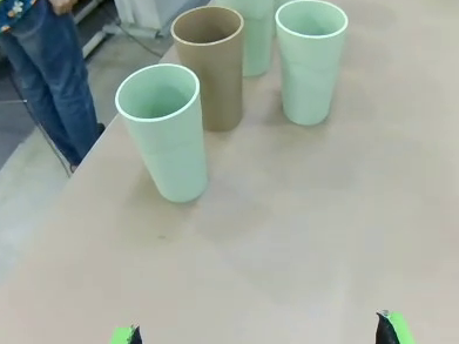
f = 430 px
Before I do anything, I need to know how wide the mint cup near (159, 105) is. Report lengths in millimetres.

Around 75 millimetres

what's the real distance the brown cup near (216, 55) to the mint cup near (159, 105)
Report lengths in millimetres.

Around 89 millimetres

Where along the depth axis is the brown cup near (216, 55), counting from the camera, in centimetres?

Around 47.9 centimetres

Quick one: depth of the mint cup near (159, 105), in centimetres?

Around 48.2 centimetres

